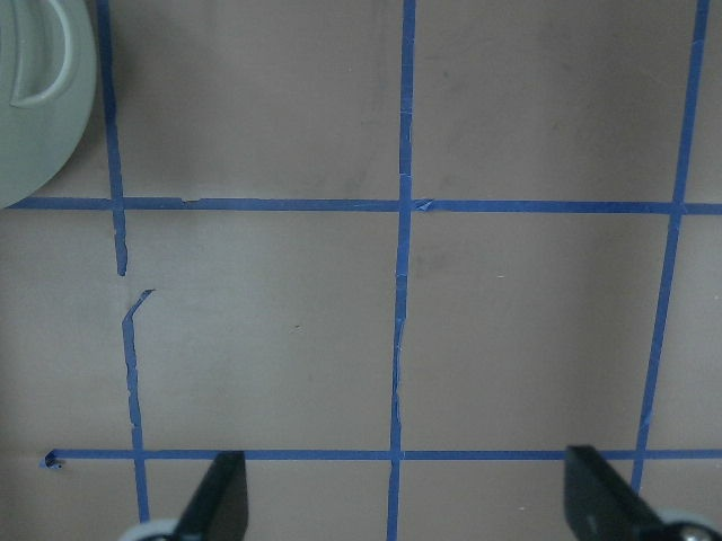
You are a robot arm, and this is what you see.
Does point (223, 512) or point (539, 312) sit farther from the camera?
Point (539, 312) is the more distant one.
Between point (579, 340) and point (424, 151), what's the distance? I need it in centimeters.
About 22.4 centimeters, straight-line.
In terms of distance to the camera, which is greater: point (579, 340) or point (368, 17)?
That's point (579, 340).
